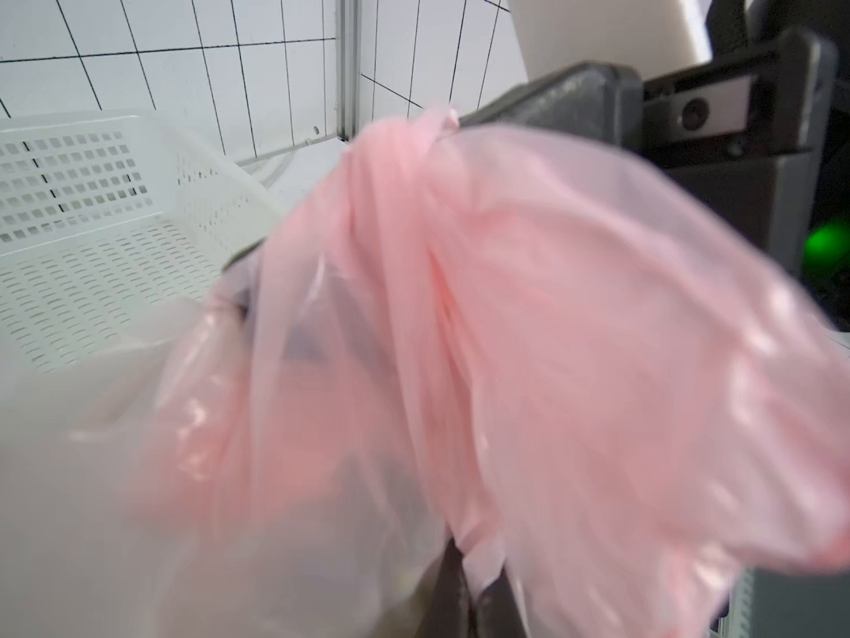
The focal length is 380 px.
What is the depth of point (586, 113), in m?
0.07
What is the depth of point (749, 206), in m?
0.07
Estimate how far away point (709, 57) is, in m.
0.09
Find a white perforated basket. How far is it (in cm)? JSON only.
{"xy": [76, 218], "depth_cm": 40.2}
